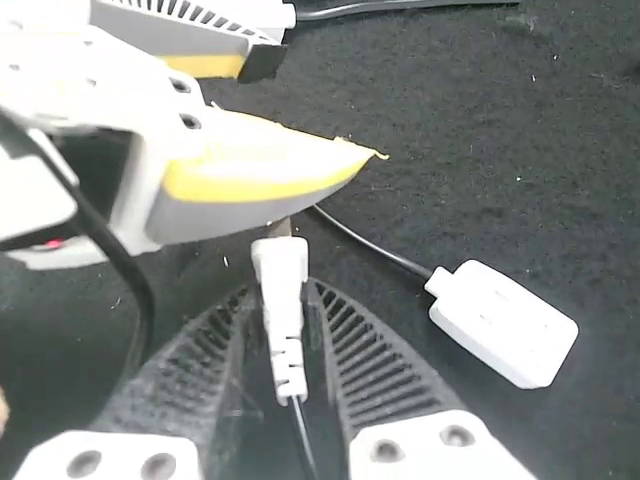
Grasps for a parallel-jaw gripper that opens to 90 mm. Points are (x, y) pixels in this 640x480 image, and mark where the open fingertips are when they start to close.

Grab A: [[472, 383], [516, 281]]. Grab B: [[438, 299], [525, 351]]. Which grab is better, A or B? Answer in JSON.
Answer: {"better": "A", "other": "too_narrow"}

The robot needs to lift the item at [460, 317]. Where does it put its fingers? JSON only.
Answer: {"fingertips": [[448, 371], [517, 273]]}

